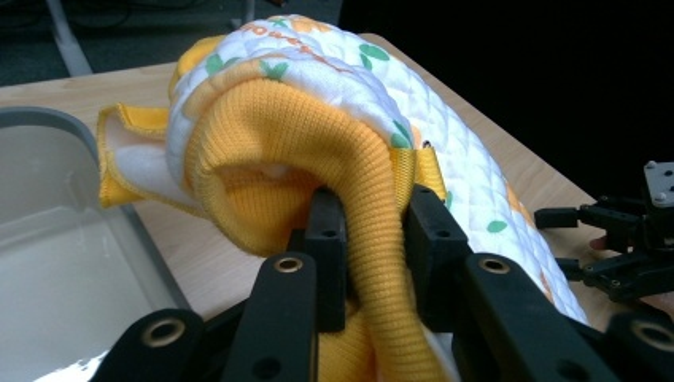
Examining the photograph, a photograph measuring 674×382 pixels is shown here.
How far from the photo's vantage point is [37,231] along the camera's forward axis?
9.31 inches

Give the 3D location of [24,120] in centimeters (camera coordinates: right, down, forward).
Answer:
(-18.8, -4.3, 20.6)

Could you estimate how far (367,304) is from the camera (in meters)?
0.081

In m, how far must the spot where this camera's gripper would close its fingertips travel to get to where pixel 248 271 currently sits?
0.182

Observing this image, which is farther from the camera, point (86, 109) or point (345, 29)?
point (345, 29)

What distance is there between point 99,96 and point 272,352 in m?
0.394

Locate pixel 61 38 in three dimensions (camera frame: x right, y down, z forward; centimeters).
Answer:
(-96.8, -53.4, 120.0)

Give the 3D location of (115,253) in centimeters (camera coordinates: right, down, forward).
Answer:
(-15.7, 4.4, 24.2)

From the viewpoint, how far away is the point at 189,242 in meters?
0.271

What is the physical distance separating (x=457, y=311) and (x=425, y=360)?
0.041ft

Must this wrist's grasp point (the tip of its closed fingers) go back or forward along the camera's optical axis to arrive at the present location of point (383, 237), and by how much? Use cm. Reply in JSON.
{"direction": "back", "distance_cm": 3.0}

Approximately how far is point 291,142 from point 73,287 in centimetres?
22.6

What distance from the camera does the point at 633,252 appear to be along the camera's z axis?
301 mm

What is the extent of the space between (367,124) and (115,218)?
9.30 inches

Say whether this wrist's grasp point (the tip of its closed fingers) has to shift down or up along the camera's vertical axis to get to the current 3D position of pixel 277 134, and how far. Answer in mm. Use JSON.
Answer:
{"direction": "up", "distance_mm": 21}

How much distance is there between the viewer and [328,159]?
0.289 feet

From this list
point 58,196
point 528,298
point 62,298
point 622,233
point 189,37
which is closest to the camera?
point 528,298

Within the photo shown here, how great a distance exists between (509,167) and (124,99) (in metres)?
0.456

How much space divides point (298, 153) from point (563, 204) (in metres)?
0.448

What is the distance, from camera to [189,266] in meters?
0.259

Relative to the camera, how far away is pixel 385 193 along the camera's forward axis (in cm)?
8.5

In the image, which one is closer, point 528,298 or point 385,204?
point 528,298

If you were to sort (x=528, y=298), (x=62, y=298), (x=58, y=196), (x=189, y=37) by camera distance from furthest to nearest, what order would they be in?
(x=189, y=37) → (x=58, y=196) → (x=62, y=298) → (x=528, y=298)

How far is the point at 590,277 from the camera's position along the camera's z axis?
0.297 meters

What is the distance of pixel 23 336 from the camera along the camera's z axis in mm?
201

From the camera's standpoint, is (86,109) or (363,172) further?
(86,109)

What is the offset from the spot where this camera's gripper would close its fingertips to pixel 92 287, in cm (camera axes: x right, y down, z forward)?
(-17.2, 5.6, 11.4)
